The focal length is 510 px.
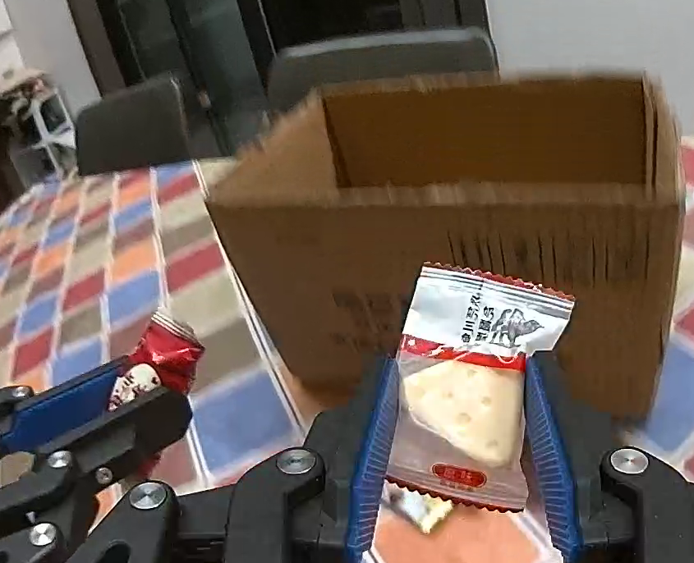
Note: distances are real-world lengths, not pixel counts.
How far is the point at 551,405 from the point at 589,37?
123.2 cm

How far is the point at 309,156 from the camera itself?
344 mm

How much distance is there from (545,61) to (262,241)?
3.741 feet

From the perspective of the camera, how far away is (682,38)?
2.997ft

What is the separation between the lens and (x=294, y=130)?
325 mm

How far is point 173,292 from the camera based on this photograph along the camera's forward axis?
0.492 m

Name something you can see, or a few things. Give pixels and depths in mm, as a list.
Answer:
- silver cheese-snack packet (471, 377): 123 mm

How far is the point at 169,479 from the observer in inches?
12.60

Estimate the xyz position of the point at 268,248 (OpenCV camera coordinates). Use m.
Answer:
(-0.041, -0.016, 0.258)

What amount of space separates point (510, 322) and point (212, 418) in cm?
28.0

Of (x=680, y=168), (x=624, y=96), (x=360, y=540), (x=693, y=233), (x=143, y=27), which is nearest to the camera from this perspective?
(x=360, y=540)

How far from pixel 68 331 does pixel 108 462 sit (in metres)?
0.459

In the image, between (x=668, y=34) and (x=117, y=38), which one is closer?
(x=668, y=34)

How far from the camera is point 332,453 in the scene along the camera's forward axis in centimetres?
8.9

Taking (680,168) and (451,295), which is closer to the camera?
(451,295)

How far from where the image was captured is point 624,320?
0.193 meters

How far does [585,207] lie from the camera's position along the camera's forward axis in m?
0.167

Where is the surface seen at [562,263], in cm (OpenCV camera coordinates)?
(8.4, -0.6, 18.7)
